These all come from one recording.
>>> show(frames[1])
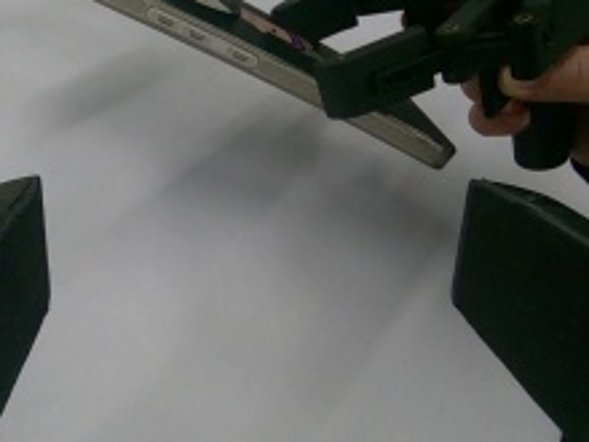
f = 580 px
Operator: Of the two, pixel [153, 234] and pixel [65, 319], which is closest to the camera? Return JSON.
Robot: {"result": "pixel [65, 319]"}
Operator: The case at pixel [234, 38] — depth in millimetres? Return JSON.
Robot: {"result_mm": 209}
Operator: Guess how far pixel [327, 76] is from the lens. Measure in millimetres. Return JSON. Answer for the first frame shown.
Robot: {"result_mm": 213}
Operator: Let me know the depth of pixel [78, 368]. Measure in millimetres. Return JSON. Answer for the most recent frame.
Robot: {"result_mm": 202}
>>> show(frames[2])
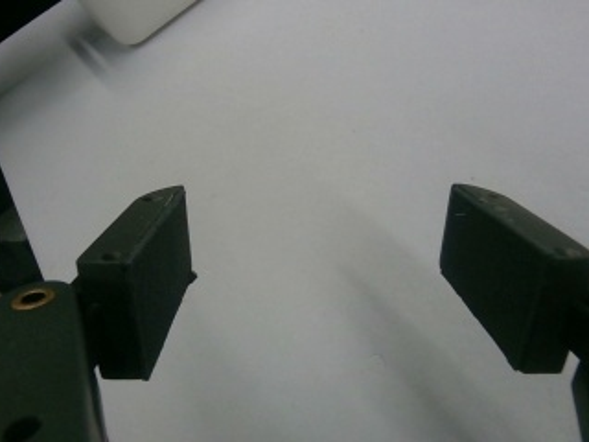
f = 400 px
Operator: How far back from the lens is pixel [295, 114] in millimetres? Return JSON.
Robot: {"result_mm": 235}
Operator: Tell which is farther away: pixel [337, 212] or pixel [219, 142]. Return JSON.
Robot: {"result": "pixel [219, 142]"}
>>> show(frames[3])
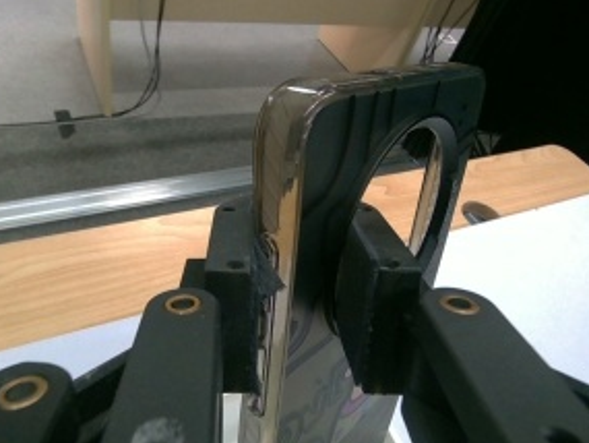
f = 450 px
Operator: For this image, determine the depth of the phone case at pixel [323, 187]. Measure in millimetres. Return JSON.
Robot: {"result_mm": 82}
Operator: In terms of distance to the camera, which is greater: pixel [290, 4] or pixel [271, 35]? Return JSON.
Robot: {"result": "pixel [271, 35]"}
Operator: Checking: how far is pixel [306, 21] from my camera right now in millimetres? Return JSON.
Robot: {"result_mm": 1536}
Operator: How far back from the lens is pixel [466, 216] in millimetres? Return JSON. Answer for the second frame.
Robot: {"result_mm": 98}
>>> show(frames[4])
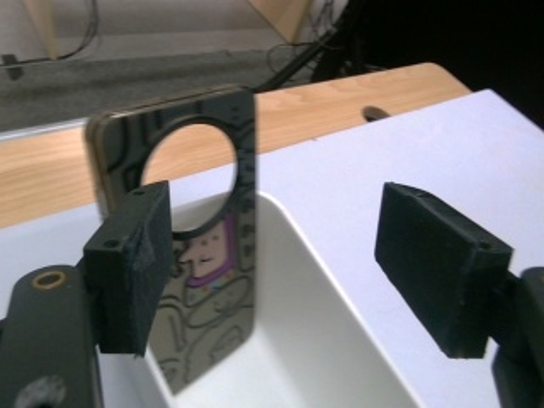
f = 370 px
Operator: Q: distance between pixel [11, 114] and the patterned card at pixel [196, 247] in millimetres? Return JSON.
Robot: {"result_mm": 1277}
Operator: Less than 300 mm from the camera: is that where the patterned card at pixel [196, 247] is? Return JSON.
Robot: {"result": true}
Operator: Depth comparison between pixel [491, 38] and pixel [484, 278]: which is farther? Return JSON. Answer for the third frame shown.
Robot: {"result": "pixel [491, 38]"}
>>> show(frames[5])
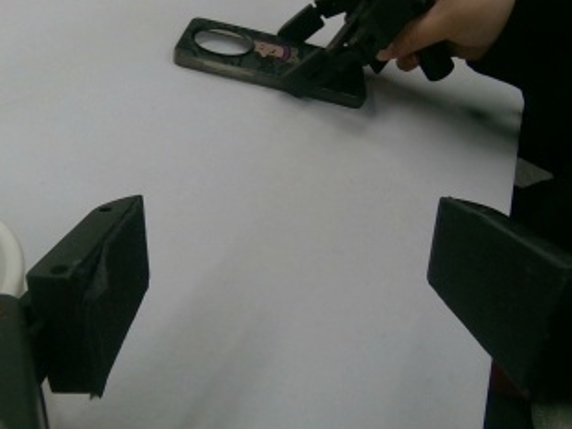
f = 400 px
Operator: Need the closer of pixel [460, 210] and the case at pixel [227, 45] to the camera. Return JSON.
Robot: {"result": "pixel [460, 210]"}
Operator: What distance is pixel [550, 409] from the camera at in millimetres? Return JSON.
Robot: {"result_mm": 78}
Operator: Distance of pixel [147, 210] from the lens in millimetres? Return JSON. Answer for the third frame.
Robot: {"result_mm": 1223}
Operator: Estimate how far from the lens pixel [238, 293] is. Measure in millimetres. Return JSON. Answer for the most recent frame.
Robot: {"result_mm": 194}
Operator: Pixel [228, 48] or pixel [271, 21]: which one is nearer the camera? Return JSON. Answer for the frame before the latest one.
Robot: {"result": "pixel [228, 48]"}
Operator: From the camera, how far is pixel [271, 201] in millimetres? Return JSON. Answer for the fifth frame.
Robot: {"result_mm": 243}
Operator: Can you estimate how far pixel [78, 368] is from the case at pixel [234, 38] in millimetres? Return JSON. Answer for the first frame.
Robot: {"result_mm": 133}
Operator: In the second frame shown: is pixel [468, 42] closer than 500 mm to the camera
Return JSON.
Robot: {"result": true}
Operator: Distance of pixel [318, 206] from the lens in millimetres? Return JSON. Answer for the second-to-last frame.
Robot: {"result_mm": 351}
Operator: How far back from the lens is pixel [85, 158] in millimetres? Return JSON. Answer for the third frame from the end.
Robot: {"result_mm": 1323}
